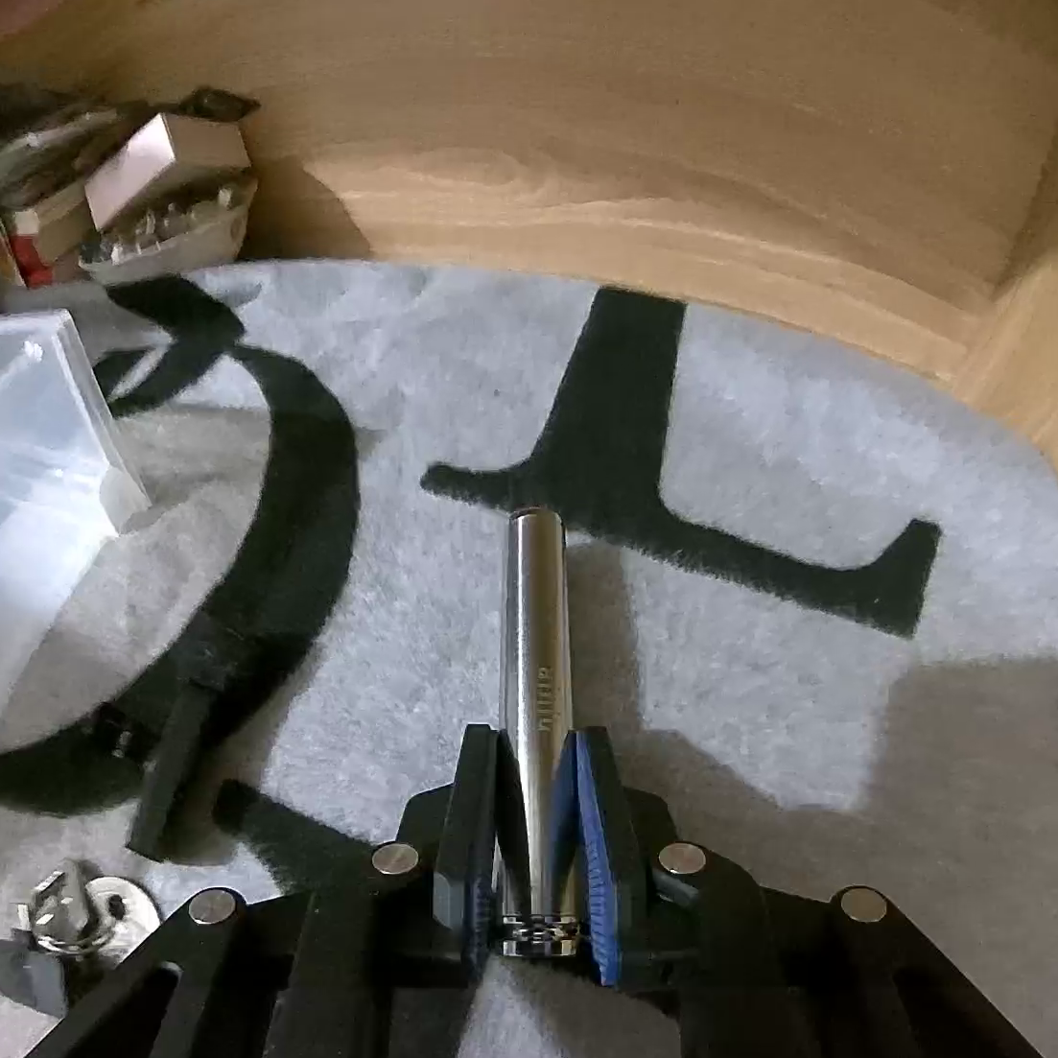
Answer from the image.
> Judging by the image, how wide do you think the slim metal cylinder is, in centimeters?
1.3 cm
> How far does the camera sit from the slim metal cylinder, in centimeters?
About 10.7 cm from the camera.
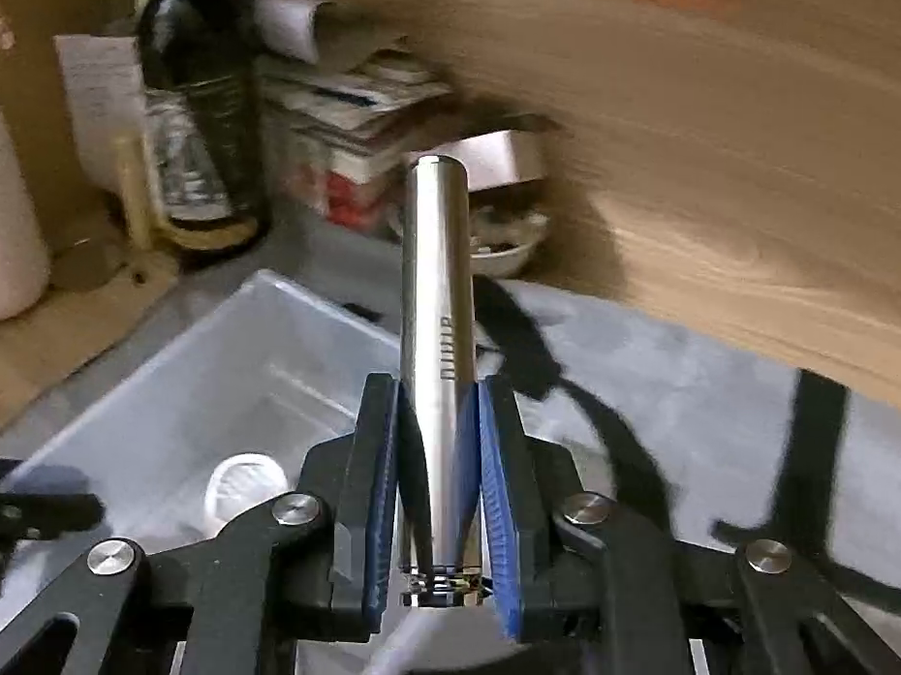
> How far does the camera sit from the slim metal cylinder, in centimeters?
About 10.8 cm from the camera.
